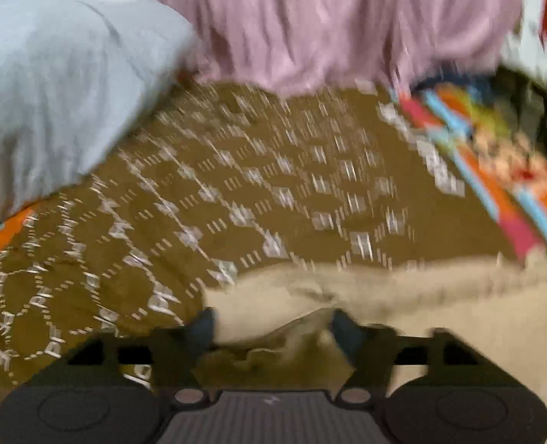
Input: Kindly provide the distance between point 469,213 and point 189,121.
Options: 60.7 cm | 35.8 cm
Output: 60.7 cm
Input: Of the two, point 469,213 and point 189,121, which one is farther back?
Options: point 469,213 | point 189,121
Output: point 189,121
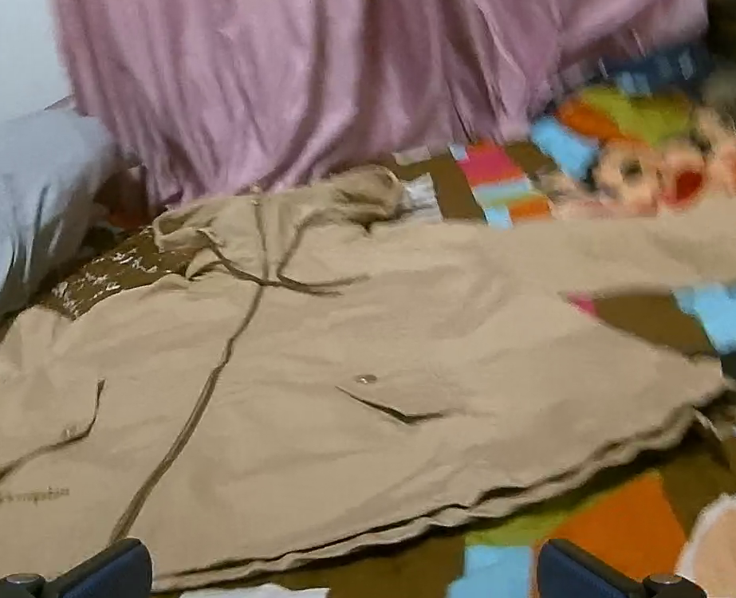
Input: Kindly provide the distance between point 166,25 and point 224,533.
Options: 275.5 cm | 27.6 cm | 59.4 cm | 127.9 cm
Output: 127.9 cm
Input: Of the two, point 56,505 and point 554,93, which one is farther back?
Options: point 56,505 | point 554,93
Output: point 554,93
